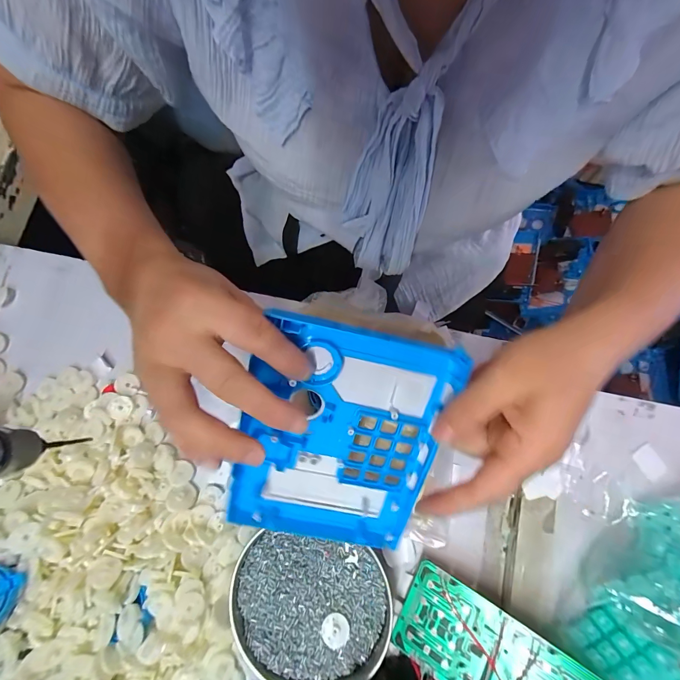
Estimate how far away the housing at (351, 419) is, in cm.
23.0
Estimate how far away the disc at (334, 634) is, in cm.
28.0
